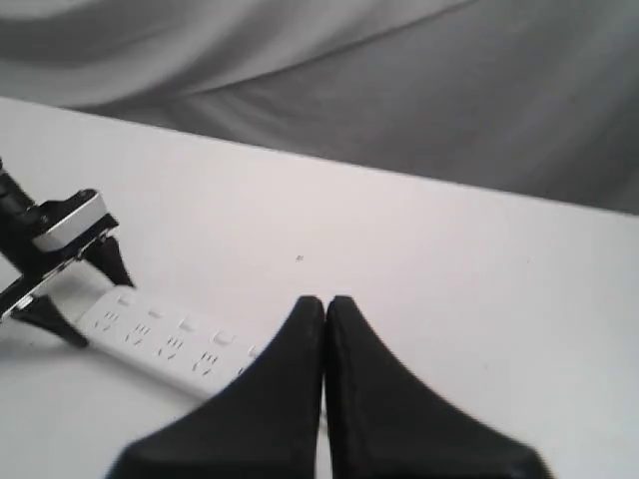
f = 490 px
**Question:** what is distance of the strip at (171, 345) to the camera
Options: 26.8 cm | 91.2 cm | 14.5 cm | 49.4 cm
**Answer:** 49.4 cm

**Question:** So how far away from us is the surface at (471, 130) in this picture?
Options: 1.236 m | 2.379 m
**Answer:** 1.236 m

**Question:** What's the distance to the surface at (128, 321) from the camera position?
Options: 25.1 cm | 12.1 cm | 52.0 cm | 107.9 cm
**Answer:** 52.0 cm

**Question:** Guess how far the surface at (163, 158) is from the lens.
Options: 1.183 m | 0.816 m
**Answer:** 0.816 m

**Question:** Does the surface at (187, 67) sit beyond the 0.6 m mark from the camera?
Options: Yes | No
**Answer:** Yes

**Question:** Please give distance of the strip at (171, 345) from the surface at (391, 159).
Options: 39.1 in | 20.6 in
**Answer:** 39.1 in

